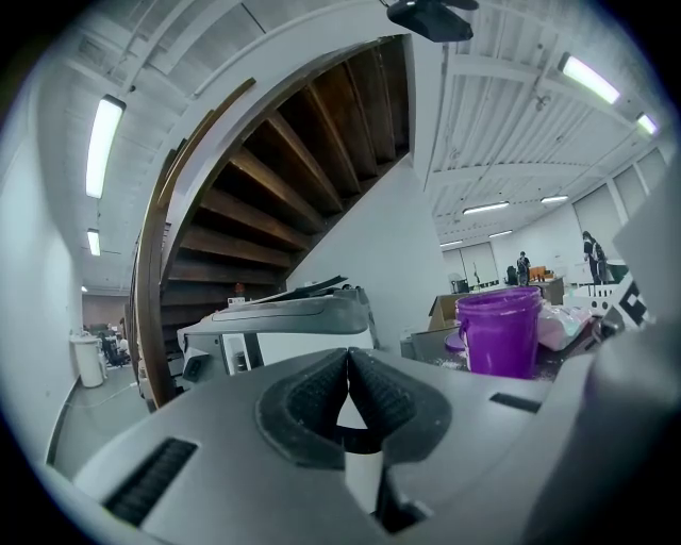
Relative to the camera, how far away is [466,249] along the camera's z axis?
4052 millimetres

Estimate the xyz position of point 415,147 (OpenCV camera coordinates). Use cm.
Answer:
(70.7, -123.3, 131.1)

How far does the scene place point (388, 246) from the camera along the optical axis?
1.593 meters

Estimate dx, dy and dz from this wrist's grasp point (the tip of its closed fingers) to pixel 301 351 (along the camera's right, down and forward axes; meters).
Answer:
(-0.107, 0.135, 0.231)

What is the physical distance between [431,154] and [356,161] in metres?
0.875

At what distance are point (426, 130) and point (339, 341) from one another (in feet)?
5.889

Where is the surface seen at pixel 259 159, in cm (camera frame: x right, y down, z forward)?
(-51.8, -67.2, 79.3)

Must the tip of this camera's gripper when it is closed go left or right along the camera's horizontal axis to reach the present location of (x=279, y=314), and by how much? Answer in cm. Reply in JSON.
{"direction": "left", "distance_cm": 17.4}

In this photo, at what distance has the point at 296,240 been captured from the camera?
1492mm

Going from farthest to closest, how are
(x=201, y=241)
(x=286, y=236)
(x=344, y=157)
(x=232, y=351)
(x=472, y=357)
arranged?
(x=286, y=236), (x=344, y=157), (x=201, y=241), (x=232, y=351), (x=472, y=357)

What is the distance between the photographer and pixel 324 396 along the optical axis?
2.84 inches

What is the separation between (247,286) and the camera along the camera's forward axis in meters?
1.504

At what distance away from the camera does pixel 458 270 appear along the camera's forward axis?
417.0 cm

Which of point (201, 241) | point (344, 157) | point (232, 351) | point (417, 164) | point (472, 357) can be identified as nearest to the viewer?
point (472, 357)

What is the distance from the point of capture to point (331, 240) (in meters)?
1.697

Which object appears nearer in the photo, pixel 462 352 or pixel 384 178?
pixel 462 352

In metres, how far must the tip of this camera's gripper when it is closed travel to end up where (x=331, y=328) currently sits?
0.271

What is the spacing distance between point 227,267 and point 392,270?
4.970ft

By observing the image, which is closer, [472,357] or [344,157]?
[472,357]

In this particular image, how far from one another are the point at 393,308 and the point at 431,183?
1.958 m

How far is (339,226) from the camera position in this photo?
1.680m

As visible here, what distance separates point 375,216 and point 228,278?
1.502 metres

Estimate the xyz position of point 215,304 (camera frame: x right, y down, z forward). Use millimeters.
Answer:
(-1202, 325, 1246)

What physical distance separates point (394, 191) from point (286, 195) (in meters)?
1.133

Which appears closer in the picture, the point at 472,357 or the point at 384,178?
the point at 472,357

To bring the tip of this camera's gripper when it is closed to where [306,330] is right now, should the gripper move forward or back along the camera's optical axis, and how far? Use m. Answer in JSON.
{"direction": "forward", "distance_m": 0.239}

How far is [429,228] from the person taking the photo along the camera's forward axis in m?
1.544
